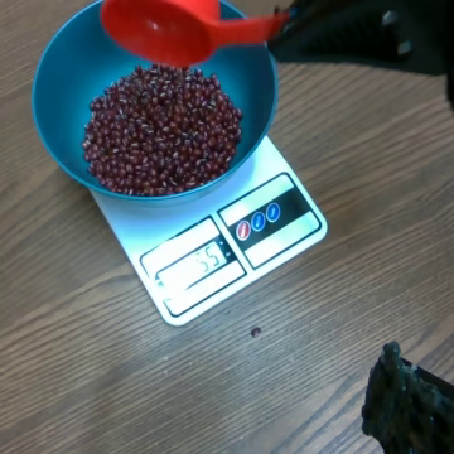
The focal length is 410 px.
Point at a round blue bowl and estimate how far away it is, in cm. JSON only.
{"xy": [83, 63], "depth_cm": 31.9}
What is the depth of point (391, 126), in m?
0.369
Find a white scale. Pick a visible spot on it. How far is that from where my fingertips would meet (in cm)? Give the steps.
Where the fingertips would meet: pixel (175, 373), depth ≈ 9.5 cm
White scale: pixel (204, 245), depth ≈ 32.7 cm
Forward = object depth − fingertip depth = 32.7 − 9.5 = 23.2 cm
Right of the fingertips ≈ 2.1 cm
Down from the fingertips ≈ -2.0 cm
Straight-line distance = √(forward² + right² + down²) = √(23.2² + 2.1² + (-2.0)²) = 23.4 cm
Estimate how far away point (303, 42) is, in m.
0.197
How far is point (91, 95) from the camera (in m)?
0.336
